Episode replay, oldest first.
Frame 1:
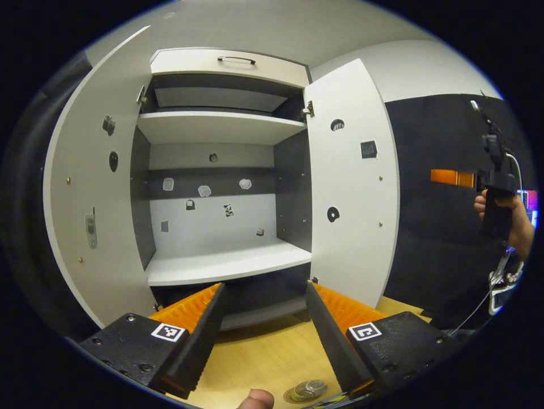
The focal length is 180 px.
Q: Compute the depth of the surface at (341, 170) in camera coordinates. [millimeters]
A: 376 mm
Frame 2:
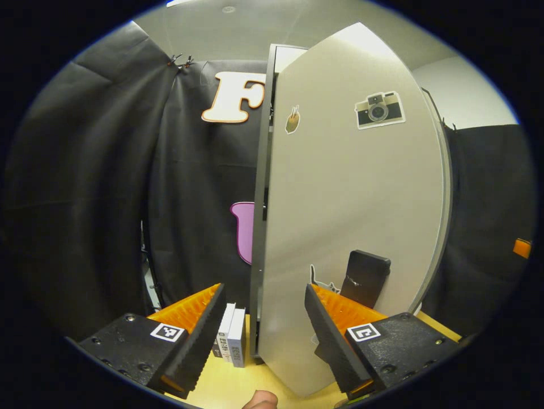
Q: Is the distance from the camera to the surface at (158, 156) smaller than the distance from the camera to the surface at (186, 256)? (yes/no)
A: Yes
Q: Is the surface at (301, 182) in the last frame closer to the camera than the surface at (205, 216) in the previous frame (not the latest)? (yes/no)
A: Yes
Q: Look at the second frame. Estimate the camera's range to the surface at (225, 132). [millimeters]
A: 598 mm
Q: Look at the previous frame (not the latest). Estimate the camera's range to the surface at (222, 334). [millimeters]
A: 449 mm
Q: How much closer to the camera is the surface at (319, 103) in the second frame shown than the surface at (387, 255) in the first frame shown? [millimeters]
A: 93 mm
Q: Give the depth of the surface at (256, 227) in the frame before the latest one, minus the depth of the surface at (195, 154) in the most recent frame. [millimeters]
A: 109 mm
